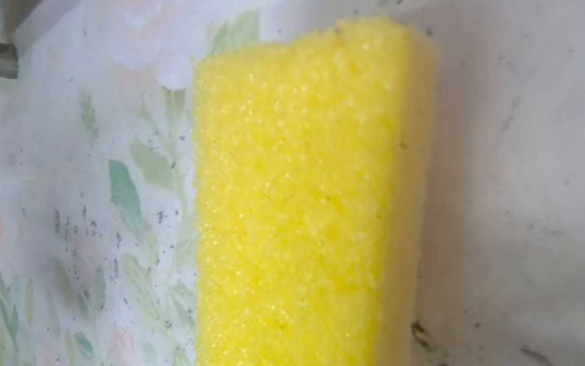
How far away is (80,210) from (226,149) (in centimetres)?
21.9

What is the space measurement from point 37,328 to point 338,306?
0.416m

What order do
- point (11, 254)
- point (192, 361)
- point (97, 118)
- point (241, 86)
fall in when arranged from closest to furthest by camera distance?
1. point (241, 86)
2. point (192, 361)
3. point (97, 118)
4. point (11, 254)

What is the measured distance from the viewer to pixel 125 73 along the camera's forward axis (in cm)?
23.5

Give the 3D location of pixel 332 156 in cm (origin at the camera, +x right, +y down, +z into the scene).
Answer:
(1.0, -0.5, 9.4)

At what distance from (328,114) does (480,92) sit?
4.2 centimetres

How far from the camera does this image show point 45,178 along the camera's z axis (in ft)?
1.120

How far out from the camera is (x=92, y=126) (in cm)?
27.1

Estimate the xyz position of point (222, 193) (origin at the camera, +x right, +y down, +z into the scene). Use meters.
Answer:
(-0.021, 0.004, 0.124)

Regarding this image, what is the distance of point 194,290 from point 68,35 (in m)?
0.184

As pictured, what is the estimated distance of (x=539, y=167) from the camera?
0.296 feet

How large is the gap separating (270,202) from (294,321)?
3.1cm

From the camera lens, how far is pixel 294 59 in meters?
0.104

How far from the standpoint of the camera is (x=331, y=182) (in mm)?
95

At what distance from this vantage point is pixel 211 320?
0.128 m

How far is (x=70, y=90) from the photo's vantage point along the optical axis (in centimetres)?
29.0

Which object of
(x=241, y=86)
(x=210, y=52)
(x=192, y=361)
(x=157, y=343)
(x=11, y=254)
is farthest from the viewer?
(x=11, y=254)

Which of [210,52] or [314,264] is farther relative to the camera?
[210,52]

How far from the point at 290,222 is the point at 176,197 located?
0.119 metres

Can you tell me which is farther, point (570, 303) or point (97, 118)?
point (97, 118)

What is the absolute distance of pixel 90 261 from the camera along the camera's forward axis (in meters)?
0.294

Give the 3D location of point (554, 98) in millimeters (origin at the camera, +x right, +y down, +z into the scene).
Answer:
(63, -19, 88)

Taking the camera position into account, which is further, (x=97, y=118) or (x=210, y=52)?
(x=97, y=118)
